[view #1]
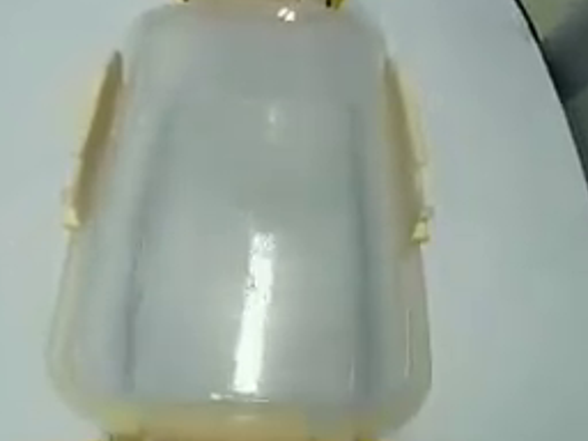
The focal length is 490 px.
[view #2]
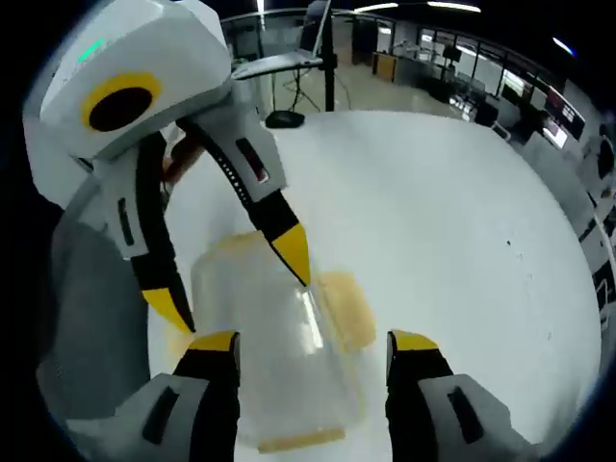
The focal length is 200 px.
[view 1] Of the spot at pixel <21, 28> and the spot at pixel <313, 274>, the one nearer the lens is the spot at pixel <313, 274>.
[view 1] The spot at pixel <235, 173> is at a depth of 22 centimeters.
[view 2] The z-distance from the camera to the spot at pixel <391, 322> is 20 centimeters.
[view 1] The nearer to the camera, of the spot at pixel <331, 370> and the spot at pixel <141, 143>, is the spot at pixel <331, 370>.
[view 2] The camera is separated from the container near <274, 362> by 18 centimeters.
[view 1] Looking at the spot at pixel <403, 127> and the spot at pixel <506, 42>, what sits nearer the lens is the spot at pixel <403, 127>.
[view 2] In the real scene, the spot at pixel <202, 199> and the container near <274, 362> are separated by 28 centimeters, point to point.
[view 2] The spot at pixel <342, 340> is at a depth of 19 centimeters.
